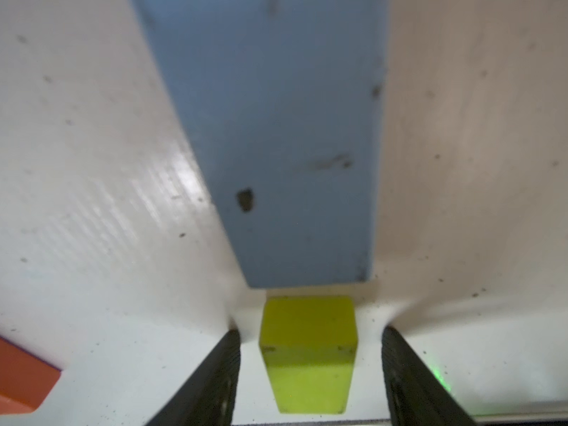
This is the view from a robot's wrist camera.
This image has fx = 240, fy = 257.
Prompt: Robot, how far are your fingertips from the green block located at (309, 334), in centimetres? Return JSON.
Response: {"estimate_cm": 2.8}

